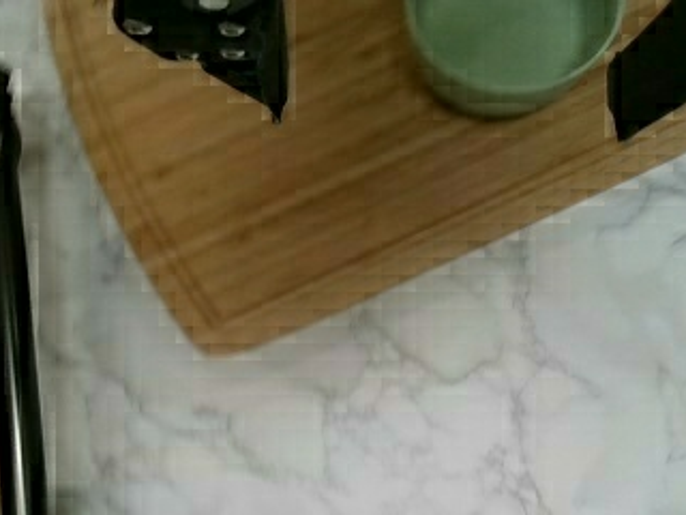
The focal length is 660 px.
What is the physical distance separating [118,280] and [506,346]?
0.246 metres

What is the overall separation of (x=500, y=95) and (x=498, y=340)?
0.142 meters

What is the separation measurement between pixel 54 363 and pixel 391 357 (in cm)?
21.5

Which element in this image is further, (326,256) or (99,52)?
(99,52)

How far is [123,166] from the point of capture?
16.44 inches

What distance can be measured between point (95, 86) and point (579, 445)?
1.226ft

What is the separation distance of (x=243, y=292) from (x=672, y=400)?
0.256m

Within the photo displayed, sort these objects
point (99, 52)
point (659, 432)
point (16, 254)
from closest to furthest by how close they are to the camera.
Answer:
point (16, 254) → point (659, 432) → point (99, 52)

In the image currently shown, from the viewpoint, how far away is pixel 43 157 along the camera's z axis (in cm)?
43.6

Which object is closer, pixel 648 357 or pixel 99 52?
pixel 648 357

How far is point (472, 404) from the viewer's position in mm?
396

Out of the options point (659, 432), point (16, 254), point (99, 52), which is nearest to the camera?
point (16, 254)

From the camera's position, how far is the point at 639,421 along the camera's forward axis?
390 mm

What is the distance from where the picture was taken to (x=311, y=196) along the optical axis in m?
0.404

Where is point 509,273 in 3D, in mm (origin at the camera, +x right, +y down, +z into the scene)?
(100, 10, 404)

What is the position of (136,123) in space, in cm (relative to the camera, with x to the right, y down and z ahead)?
(-13.4, -8.7, 42.2)

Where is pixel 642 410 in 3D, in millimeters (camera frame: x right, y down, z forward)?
(171, 88, 390)

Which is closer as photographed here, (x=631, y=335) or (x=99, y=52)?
(x=631, y=335)

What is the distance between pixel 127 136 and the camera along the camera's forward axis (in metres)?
0.421

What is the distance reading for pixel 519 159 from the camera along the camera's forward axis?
403mm

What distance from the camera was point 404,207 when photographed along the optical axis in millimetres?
400

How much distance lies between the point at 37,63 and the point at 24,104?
30 millimetres

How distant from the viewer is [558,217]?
1.335 feet
